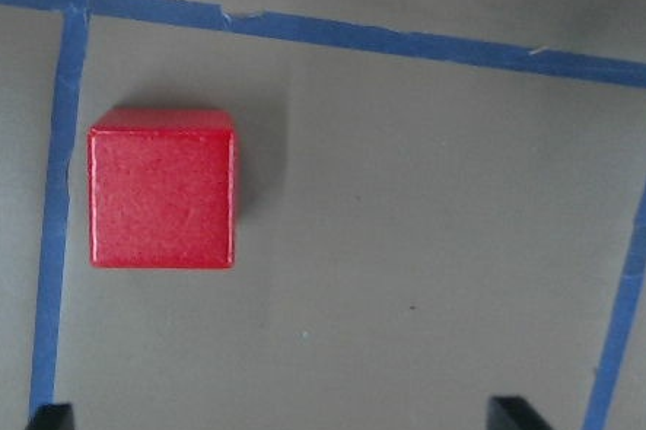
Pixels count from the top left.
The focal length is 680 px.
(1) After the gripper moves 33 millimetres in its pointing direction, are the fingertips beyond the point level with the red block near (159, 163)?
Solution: no
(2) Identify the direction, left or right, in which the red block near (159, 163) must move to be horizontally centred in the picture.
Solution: right
